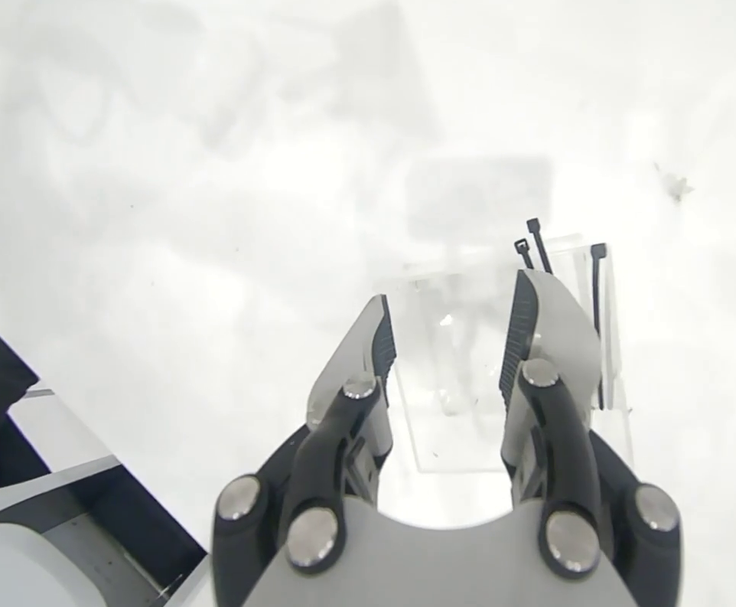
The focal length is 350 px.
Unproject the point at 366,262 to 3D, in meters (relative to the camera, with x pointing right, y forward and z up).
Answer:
(0.002, 0.189, 0.022)

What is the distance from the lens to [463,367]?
17.9 centimetres

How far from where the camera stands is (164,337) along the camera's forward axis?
26.8cm

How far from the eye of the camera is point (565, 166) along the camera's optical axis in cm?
13.4

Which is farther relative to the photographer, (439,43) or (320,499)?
(439,43)

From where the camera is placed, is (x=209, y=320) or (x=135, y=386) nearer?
(x=209, y=320)

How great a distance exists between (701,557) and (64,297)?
1.422ft

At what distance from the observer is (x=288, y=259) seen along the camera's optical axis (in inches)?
8.26

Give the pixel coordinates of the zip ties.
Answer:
(596, 288)

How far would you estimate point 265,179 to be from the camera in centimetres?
20.3

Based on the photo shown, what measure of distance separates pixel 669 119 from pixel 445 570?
0.170 meters

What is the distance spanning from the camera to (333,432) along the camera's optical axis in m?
0.082

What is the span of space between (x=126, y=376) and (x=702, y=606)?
393 mm

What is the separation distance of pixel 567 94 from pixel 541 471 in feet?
0.483

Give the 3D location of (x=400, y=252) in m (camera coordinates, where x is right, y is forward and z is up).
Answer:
(0.019, 0.179, 0.027)

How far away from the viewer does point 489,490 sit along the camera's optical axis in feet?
0.629

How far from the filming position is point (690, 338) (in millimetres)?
126

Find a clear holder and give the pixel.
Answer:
[454, 447]

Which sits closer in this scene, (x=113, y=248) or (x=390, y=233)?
(x=390, y=233)
